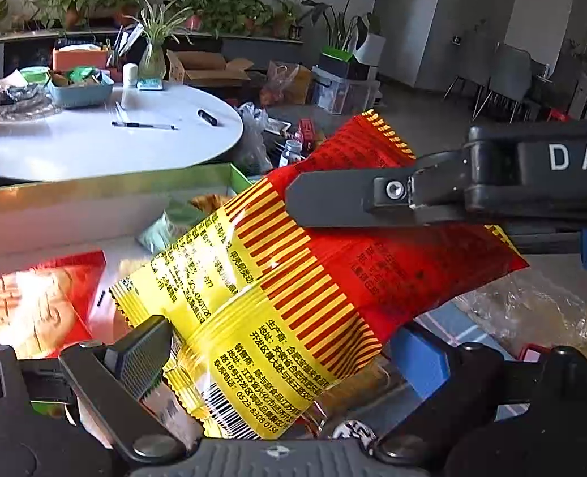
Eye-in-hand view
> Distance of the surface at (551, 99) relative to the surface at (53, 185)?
203.0 in
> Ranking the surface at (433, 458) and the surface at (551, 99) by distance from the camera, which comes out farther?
The surface at (551, 99)
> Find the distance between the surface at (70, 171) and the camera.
25.2 in
